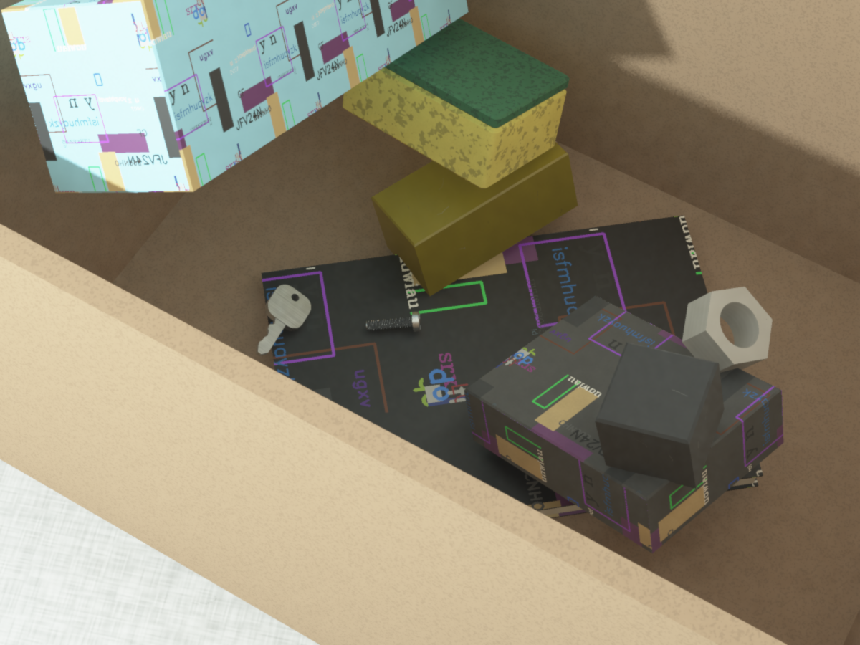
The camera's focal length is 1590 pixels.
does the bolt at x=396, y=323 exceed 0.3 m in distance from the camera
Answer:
Yes.
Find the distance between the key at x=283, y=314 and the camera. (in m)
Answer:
0.745 m.
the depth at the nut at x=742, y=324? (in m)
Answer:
0.681 m.
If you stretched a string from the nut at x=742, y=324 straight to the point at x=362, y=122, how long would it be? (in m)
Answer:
0.247 m.
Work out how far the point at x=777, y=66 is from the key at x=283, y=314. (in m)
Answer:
0.251 m.
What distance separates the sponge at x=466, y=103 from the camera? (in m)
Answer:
0.699 m.
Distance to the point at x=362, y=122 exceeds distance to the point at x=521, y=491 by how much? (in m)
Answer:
0.118 m.
